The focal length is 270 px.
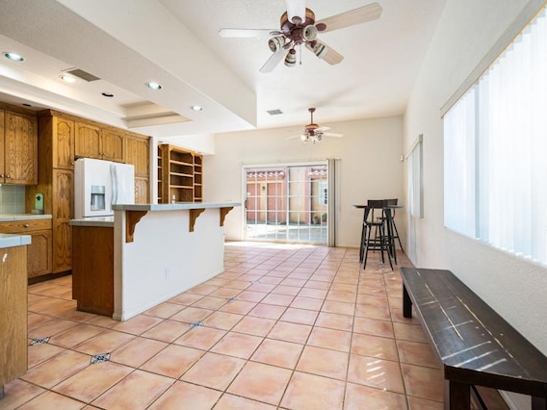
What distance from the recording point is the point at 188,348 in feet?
6.67

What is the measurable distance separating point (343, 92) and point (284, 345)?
160 inches

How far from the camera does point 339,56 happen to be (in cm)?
251

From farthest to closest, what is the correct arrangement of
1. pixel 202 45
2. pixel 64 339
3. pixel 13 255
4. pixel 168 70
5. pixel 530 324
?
pixel 202 45
pixel 168 70
pixel 64 339
pixel 13 255
pixel 530 324

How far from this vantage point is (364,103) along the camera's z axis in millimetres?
5162

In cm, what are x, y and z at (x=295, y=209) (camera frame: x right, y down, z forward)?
(57, 11, 706)

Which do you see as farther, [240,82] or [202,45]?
[240,82]

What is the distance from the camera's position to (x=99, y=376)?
171 centimetres

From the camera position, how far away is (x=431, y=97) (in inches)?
121

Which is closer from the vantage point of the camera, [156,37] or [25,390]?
[25,390]

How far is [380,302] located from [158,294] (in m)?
2.42

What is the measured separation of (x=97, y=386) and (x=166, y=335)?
63 cm

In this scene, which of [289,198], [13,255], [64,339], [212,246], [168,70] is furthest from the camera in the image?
[289,198]

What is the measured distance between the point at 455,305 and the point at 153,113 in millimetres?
4875

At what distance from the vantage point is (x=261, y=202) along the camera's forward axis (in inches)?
292

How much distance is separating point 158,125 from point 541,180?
194 inches

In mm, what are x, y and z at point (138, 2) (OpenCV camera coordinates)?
(-1117, -1674, 2227)

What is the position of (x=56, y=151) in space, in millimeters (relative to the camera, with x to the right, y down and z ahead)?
(-3112, -766, 3868)

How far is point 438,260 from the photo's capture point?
9.12ft

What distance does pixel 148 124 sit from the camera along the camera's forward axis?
472cm

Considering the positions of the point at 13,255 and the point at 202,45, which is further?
the point at 202,45

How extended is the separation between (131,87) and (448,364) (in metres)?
3.54

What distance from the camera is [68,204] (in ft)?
13.3
